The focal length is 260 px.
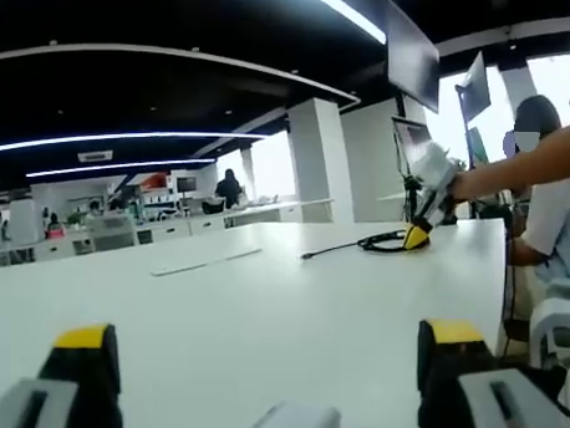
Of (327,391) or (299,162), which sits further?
(299,162)

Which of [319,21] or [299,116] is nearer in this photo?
[319,21]

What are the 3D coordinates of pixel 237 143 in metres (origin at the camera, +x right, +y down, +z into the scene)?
(-1.160, -1.721, 6.190)

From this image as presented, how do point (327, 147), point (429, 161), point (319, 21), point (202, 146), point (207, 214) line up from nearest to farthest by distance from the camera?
1. point (429, 161)
2. point (319, 21)
3. point (207, 214)
4. point (327, 147)
5. point (202, 146)

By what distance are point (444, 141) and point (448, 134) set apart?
0.412 feet

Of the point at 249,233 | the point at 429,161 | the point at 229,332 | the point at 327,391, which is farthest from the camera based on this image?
the point at 249,233

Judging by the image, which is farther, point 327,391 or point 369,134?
point 369,134

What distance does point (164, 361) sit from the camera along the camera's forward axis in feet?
0.673

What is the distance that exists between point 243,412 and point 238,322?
0.496 ft

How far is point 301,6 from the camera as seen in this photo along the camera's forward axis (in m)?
2.139

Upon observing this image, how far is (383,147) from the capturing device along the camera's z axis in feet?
15.782

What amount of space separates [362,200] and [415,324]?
5.308 m

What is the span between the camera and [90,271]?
568 mm

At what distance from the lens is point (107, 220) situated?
1.776 m

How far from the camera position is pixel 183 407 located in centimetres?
14.4

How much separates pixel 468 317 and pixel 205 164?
6633 mm

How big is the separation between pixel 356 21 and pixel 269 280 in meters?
2.688

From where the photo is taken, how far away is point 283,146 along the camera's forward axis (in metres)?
5.958

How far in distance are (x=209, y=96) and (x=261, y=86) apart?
0.883 metres

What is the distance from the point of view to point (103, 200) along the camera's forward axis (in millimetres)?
5367

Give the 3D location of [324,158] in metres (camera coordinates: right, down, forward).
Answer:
(0.699, -0.970, 4.530)

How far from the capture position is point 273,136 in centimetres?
607.4

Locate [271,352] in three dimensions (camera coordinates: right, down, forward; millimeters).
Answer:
(-10, 130, 222)
